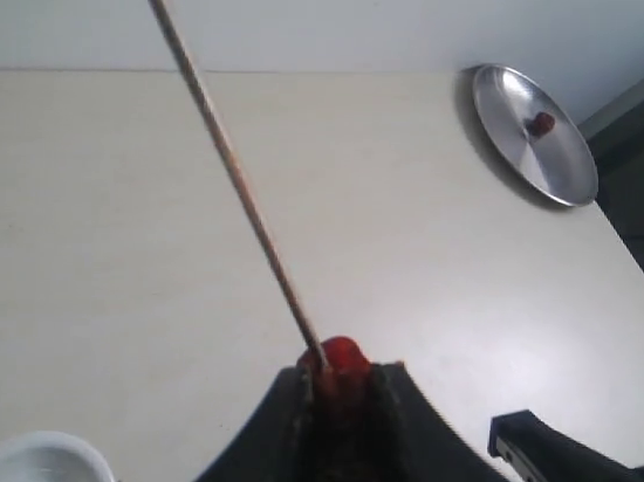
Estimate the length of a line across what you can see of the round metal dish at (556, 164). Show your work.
Physical size ~ 19.7 cm
Edge pixels: (476, 71), (593, 200)
Apparent size = sqrt((593 - 476)**2 + (200 - 71)**2) = 174 px
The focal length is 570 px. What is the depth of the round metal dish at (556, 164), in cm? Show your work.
Distance from the camera = focal length * physical size / apparent size = 570 * 19.7 / 174 = 64.5 cm
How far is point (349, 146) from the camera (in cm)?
48.0
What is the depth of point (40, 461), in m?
0.249
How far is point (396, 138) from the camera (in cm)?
52.4
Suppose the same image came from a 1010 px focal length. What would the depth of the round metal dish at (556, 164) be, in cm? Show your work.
Distance from the camera = focal length * physical size / apparent size = 1010 * 19.7 / 174 = 114.4 cm
